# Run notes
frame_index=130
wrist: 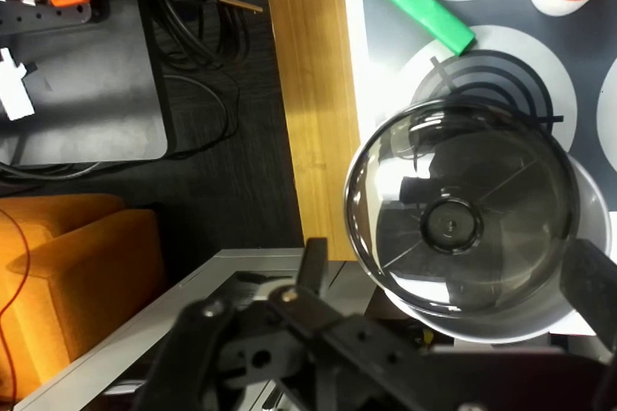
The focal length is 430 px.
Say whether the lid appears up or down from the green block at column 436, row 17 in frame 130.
down

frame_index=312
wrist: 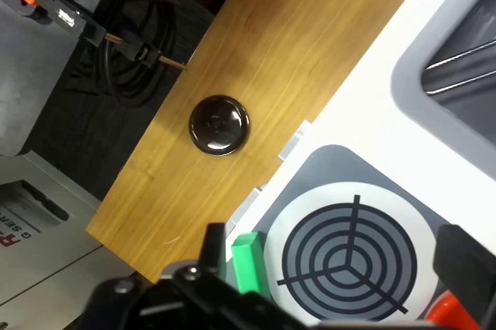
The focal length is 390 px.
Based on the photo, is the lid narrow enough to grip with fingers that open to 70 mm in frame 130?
no

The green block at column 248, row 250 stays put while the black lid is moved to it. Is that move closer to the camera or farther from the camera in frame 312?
closer

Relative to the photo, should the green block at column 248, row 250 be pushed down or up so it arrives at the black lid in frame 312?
up

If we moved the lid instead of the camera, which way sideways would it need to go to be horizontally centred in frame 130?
left

